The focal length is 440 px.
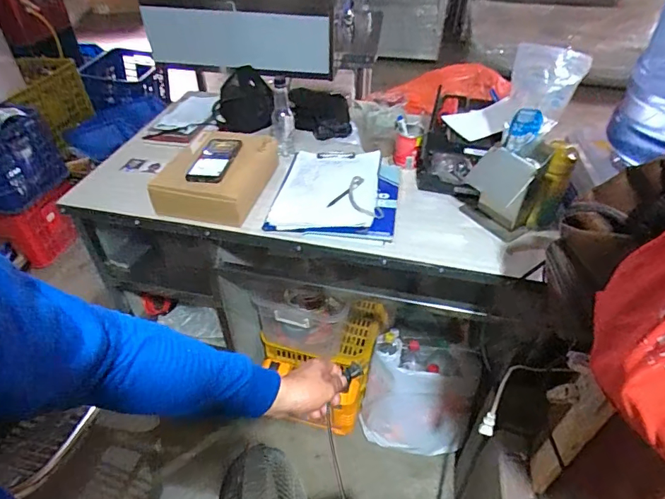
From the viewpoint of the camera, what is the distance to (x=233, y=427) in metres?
1.416

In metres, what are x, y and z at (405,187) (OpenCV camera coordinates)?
(0.179, -0.150, 1.080)

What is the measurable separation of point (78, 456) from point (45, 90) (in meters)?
1.580

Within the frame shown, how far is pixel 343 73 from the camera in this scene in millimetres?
2256

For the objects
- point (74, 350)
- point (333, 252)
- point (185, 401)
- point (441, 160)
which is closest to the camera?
point (74, 350)

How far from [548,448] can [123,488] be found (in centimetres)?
119.9

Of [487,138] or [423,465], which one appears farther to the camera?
[423,465]

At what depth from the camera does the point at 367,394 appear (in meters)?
1.411

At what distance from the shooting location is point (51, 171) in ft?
5.942

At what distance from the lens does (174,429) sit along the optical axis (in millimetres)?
1429

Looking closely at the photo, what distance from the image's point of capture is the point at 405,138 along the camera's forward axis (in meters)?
1.061

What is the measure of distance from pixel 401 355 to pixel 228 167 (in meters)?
0.802

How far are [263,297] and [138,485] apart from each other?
719mm

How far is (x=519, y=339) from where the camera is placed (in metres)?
0.964

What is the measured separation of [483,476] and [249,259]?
836mm

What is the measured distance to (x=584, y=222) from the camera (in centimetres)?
56.8

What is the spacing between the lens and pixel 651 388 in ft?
1.201

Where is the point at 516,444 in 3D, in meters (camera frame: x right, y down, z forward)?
(0.404, 0.428, 0.973)

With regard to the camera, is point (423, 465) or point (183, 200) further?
point (423, 465)

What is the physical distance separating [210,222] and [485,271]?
1.881ft

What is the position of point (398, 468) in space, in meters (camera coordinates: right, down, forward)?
(0.213, 0.701, 1.425)

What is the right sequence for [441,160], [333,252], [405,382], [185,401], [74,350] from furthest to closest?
[405,382]
[441,160]
[333,252]
[185,401]
[74,350]

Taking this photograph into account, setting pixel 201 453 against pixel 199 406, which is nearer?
pixel 199 406
